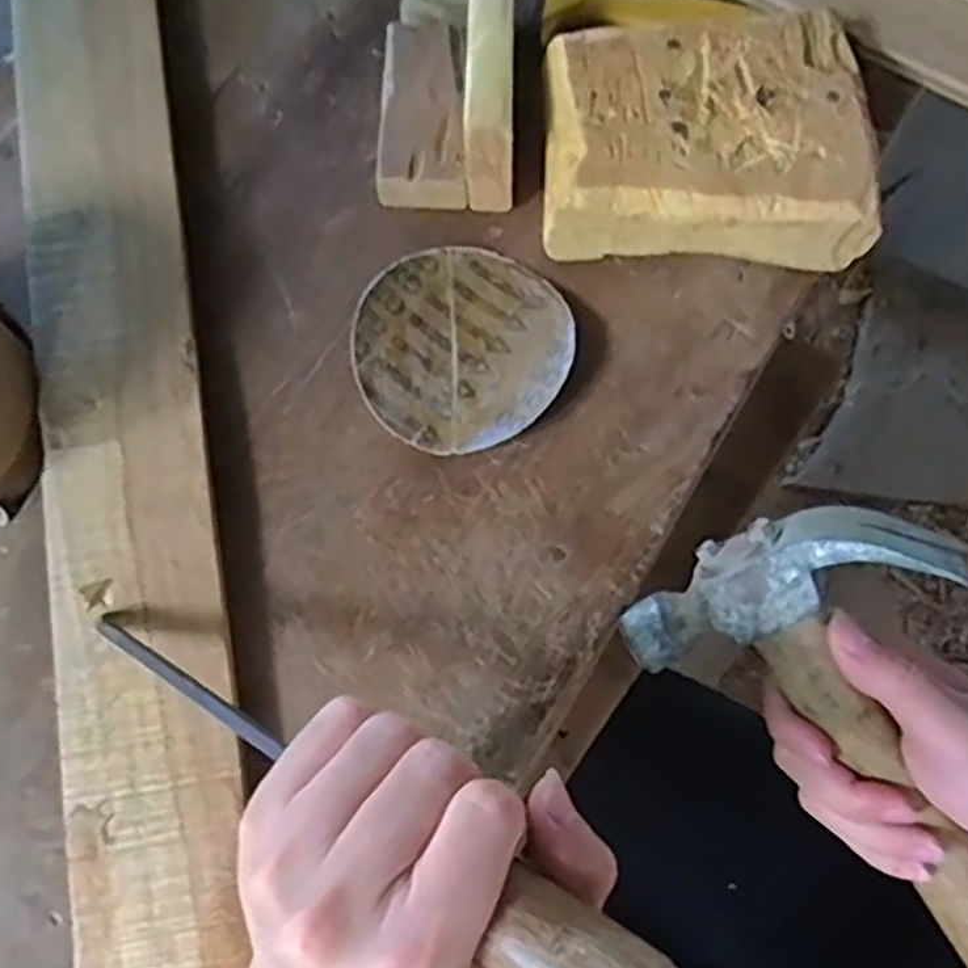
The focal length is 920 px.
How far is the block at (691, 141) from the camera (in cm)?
38.9
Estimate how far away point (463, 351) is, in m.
0.375
